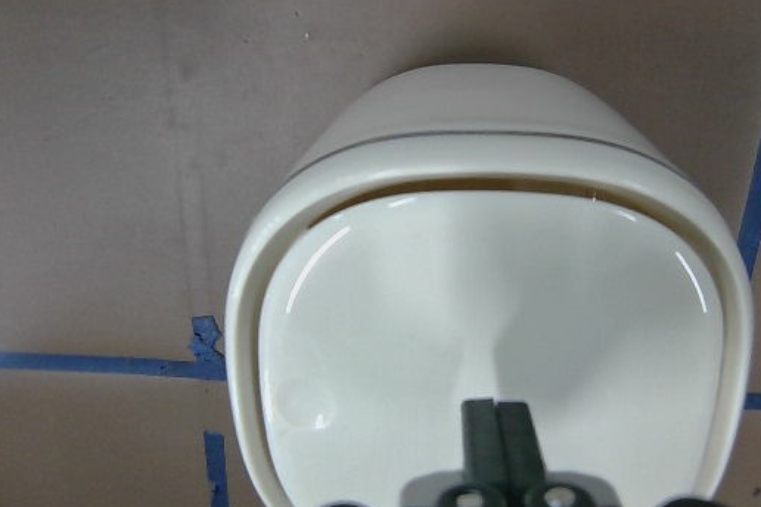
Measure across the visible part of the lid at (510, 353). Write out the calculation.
Physical size ≈ 11.1 cm
Endpoints: (258, 355), (721, 352)
Size in the image = √((721 - 258)² + (355 - 352)²) = 463 px
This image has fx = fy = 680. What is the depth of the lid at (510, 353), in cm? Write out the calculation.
Distance from the camera = focal length · physical size / size in the image = 680 · 11.1 / 463 = 16.3 cm
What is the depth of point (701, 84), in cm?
27.3
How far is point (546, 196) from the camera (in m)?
0.15
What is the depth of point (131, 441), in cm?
34.6
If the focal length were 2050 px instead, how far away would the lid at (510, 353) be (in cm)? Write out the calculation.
Distance from the camera = focal length · physical size / size in the image = 2050 · 11.1 / 463 = 49.1 cm
